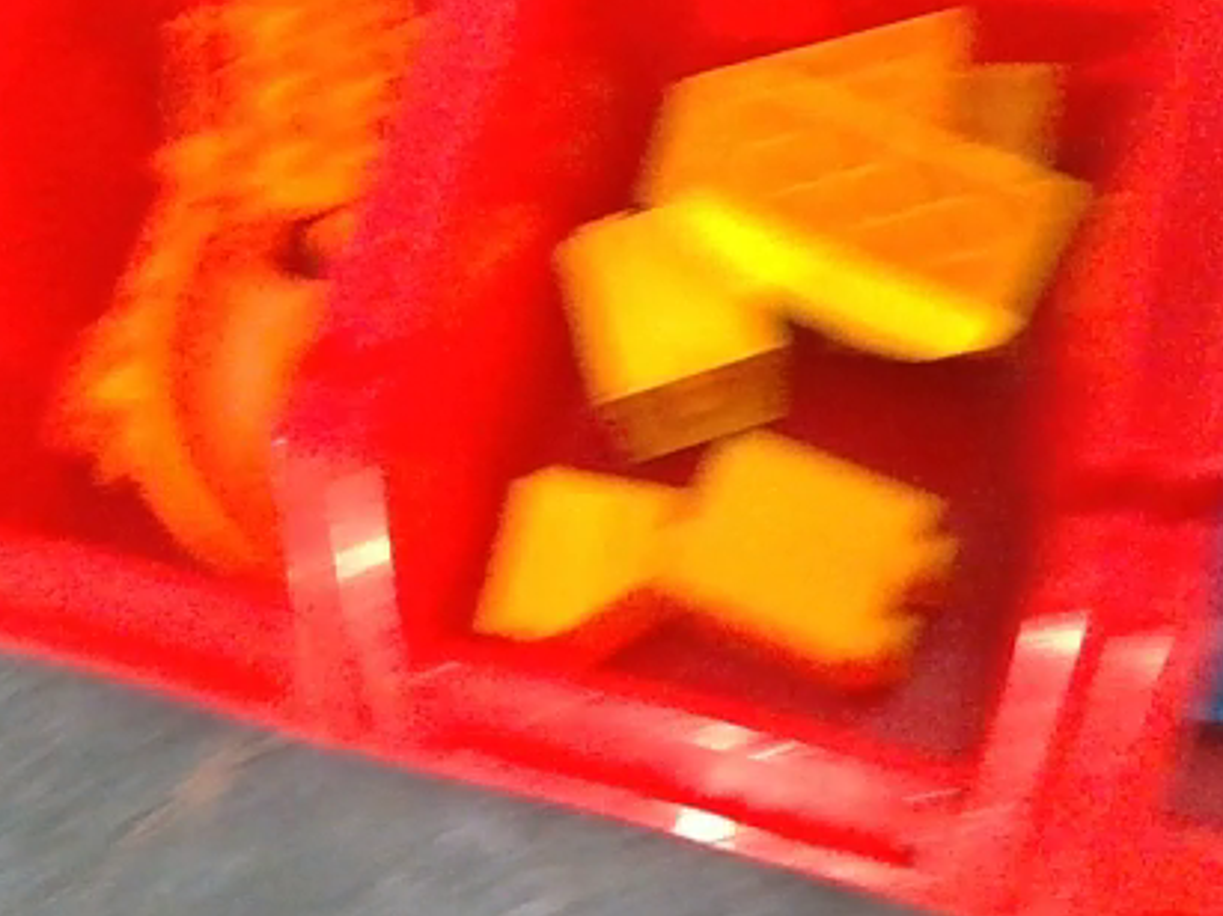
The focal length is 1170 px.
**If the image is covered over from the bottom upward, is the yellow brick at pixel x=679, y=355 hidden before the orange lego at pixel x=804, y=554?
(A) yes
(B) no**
(B) no

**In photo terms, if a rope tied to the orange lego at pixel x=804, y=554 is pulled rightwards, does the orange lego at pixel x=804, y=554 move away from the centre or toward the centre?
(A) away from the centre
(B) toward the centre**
(A) away from the centre

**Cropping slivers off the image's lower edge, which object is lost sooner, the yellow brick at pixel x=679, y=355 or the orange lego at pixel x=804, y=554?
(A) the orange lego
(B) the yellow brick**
(A) the orange lego

